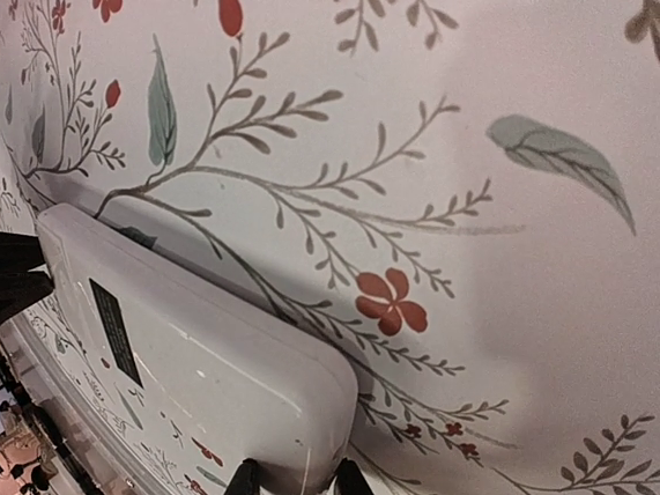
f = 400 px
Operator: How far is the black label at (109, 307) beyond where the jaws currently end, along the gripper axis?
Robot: 1.1 in.
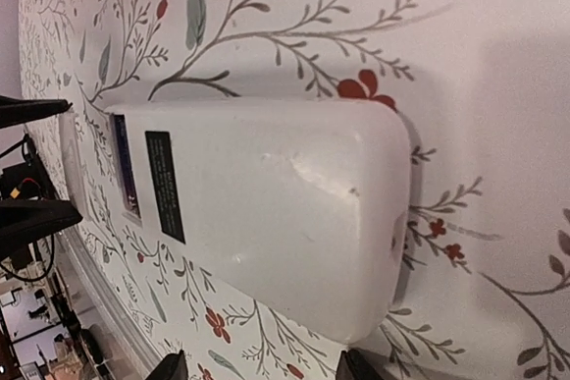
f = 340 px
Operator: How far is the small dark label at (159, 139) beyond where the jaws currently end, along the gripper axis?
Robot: 1.4 in.
